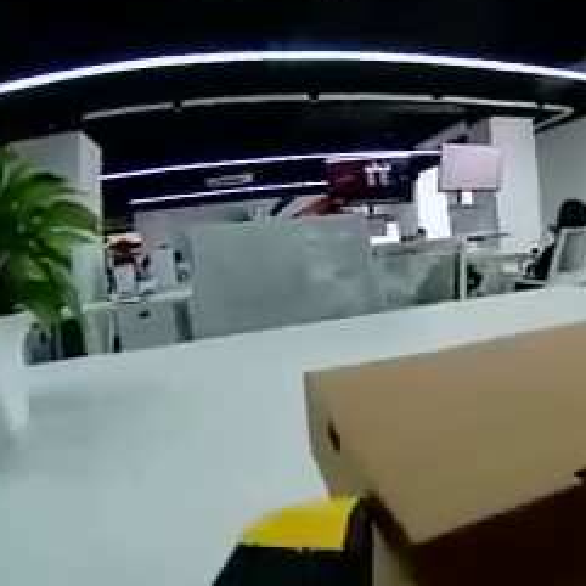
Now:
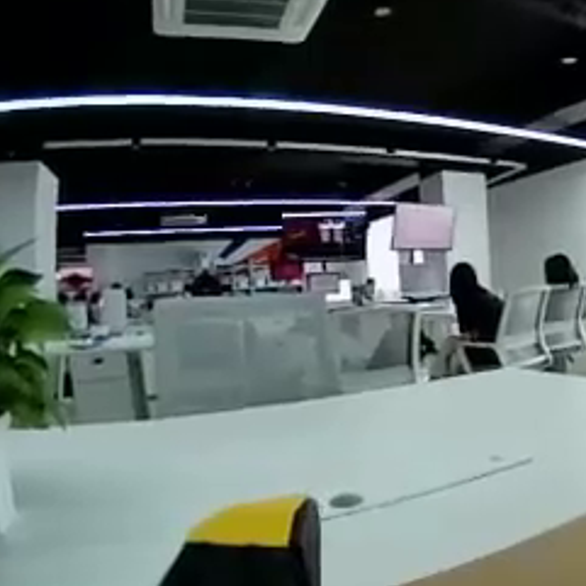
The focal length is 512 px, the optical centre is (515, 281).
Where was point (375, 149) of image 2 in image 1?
[420, 96]
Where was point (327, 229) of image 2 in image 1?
[372, 172]
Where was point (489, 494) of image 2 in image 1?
hidden
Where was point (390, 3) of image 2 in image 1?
out of view
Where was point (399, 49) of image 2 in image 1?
out of view
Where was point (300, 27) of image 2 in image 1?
out of view
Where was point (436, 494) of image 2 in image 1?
hidden
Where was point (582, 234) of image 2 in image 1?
out of view
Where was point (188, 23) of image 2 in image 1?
out of view
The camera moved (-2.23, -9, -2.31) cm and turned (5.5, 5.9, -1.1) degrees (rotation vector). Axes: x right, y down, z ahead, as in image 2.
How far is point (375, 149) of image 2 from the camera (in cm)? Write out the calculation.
Match in image 1: (420, 96)
Lens distortion: too large to triangulate
Estimated depth ~ 547.8 cm
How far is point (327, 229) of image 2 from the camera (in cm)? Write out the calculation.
Match in image 1: (372, 172)
Lens distortion: too large to triangulate
Estimated depth ~ 350.6 cm
